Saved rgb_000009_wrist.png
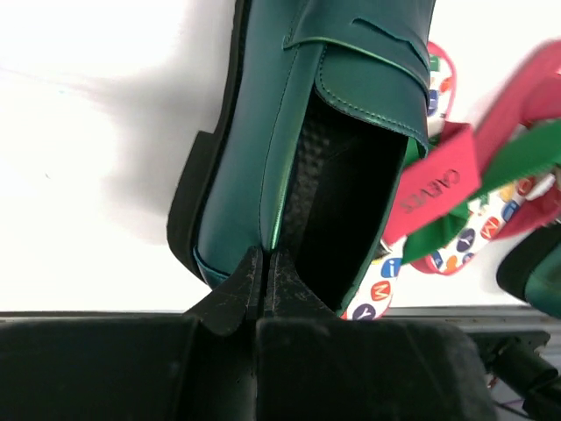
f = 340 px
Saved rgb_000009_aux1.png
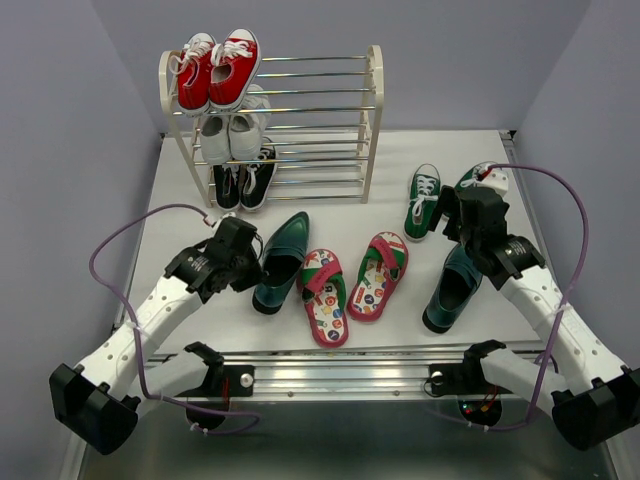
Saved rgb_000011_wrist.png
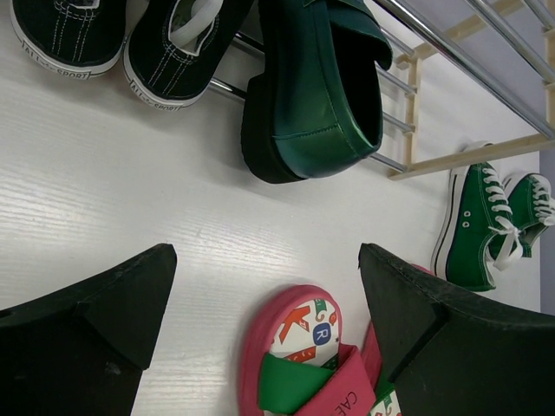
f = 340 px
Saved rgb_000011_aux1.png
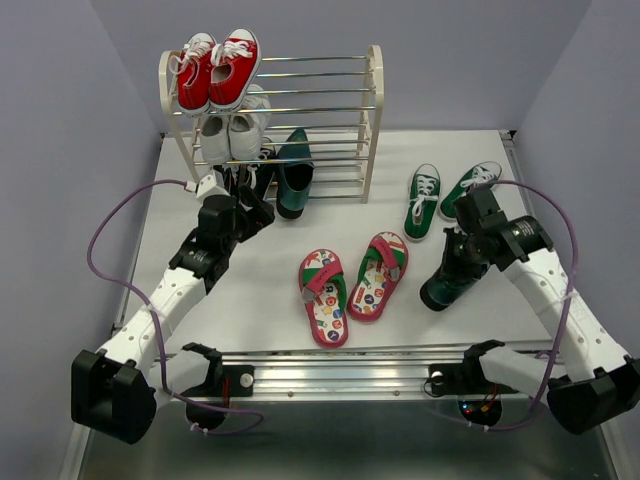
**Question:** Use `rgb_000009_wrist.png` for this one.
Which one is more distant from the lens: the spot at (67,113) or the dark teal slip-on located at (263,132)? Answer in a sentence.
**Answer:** It's the spot at (67,113).

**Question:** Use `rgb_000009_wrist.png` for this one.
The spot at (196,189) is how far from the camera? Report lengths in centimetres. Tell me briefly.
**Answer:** Approximately 17.8 cm.

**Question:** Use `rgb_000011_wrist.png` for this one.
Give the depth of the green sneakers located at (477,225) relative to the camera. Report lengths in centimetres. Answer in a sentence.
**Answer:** It's about 47.2 cm away.

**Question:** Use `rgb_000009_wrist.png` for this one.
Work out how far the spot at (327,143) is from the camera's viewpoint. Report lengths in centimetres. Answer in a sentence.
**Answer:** It's roughly 21.7 cm from the lens.

